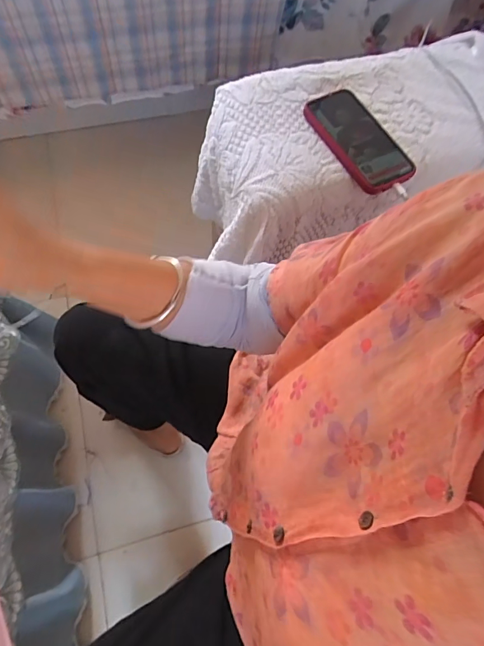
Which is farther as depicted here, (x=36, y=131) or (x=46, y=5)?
(x=36, y=131)

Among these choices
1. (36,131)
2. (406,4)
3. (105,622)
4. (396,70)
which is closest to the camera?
(396,70)

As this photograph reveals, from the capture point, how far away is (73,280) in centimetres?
28.9

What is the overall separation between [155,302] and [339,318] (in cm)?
15.4

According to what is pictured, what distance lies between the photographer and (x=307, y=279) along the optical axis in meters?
0.319

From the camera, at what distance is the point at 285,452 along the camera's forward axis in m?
0.283

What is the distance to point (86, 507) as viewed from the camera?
2.808 feet

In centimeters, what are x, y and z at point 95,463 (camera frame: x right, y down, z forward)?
(-31.6, 30.1, 88.3)

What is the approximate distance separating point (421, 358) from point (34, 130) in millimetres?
1429

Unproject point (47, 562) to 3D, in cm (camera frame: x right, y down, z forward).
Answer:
(-37.5, 46.0, 79.2)

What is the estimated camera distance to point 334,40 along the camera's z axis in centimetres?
103.4

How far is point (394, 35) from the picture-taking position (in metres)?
1.057

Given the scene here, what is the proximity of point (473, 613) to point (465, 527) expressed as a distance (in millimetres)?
31

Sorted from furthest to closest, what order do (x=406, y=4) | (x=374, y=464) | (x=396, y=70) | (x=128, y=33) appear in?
1. (x=406, y=4)
2. (x=128, y=33)
3. (x=396, y=70)
4. (x=374, y=464)

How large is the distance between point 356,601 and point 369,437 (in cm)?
8.2

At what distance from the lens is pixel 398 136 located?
562 mm

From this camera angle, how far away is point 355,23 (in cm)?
100.2

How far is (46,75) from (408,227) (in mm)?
969

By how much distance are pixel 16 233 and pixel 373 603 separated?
27.8cm

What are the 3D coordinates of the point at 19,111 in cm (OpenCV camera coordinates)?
(-53.2, -50.7, 96.3)

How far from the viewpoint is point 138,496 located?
87.2 cm

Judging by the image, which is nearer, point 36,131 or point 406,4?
point 406,4

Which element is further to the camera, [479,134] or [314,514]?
[479,134]
